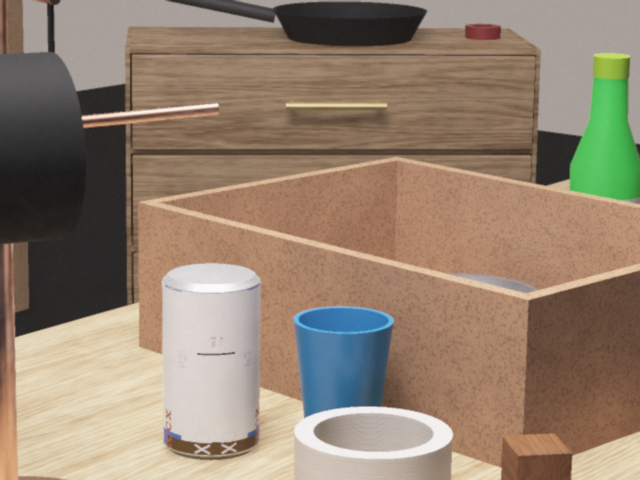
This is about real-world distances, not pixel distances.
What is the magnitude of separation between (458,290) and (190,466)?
0.703 feet

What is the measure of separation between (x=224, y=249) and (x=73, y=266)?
322.5 centimetres

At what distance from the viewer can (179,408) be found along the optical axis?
1.268 metres

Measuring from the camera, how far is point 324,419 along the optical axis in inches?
47.65

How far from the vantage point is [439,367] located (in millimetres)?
1294

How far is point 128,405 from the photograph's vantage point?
1385 mm

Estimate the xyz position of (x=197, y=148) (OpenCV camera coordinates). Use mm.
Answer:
(-182, -136, 2819)

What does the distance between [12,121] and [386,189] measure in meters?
0.802

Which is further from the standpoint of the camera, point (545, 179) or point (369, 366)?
point (545, 179)

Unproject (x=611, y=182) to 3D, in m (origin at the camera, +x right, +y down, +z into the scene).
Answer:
(0.240, -0.047, 1.557)

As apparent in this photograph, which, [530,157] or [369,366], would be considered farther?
[530,157]

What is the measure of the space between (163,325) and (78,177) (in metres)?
0.351

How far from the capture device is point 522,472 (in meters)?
1.172

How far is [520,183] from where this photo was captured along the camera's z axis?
5.251 feet

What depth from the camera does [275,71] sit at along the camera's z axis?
2802mm

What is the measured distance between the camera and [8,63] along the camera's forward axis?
93.9cm

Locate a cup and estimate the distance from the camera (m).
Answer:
(342, 357), 1.254 m

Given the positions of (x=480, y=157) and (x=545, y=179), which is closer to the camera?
(x=480, y=157)
